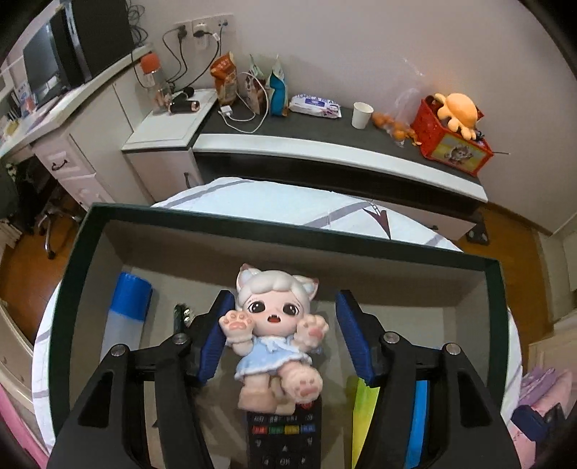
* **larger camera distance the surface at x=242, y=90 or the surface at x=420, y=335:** the surface at x=242, y=90
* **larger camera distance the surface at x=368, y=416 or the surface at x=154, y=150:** the surface at x=154, y=150
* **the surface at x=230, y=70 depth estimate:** 25.0 in
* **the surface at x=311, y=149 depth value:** 25.4 in
